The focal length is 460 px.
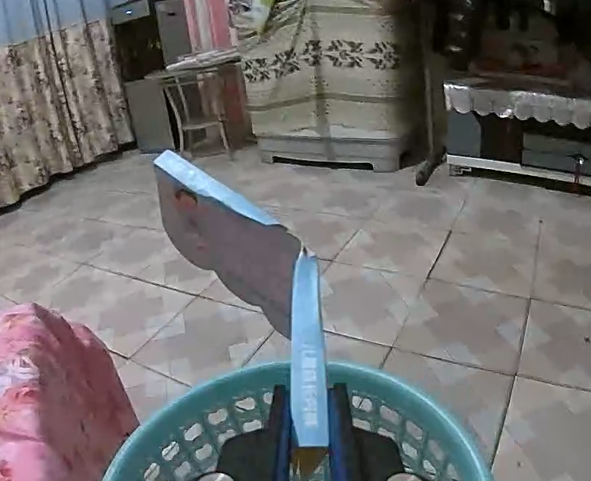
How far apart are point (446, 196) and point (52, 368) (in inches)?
62.60

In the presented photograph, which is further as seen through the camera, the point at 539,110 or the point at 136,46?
the point at 136,46

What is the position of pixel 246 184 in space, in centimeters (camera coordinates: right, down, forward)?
(-22.6, -26.1, 210.7)

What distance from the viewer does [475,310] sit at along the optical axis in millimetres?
1126

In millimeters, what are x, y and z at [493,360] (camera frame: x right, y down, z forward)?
(456, 271, 960)

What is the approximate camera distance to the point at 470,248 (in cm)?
138.9

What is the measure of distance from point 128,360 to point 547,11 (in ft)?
5.781

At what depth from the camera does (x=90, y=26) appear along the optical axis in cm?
256.6

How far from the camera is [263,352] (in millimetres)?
1094

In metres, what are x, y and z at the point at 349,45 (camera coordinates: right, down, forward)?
(0.222, -0.820, 1.799)

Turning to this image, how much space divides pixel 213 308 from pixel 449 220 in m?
0.874

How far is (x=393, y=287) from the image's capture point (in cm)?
126.0

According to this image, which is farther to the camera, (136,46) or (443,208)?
(136,46)

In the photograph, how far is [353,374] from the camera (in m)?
0.322

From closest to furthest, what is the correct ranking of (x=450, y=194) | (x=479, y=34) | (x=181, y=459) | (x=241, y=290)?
(x=241, y=290)
(x=181, y=459)
(x=479, y=34)
(x=450, y=194)

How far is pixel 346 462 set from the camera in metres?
0.083

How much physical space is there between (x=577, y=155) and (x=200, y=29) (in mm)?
2272

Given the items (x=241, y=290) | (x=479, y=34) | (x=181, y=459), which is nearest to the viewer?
(x=241, y=290)

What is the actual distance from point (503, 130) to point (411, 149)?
0.483 m

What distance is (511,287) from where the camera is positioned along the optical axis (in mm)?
1186

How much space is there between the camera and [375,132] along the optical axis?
1.948m

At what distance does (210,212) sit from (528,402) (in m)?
0.907

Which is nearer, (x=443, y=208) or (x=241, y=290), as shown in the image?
(x=241, y=290)
